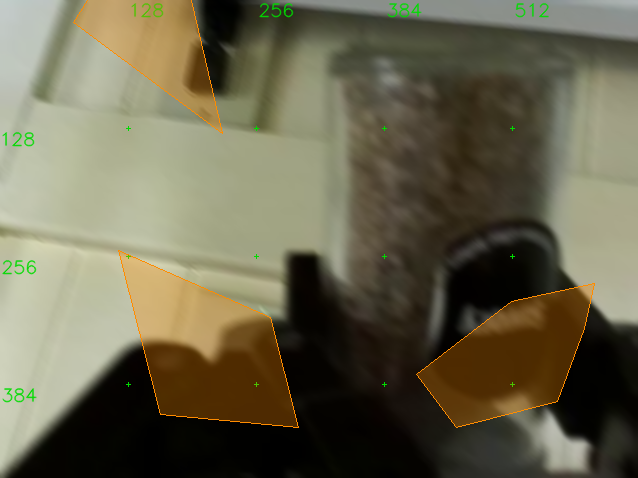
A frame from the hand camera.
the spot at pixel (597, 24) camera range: 19 inches
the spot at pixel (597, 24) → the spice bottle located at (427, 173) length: 16 inches
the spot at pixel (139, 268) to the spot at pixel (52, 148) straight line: 5 inches
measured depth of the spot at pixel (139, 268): 21 inches
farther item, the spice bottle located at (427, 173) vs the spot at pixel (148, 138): the spot at pixel (148, 138)
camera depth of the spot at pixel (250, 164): 21 inches
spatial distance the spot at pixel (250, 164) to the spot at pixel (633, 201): 10 inches
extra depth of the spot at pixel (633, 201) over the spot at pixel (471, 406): 15 inches
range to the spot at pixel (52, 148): 22 inches
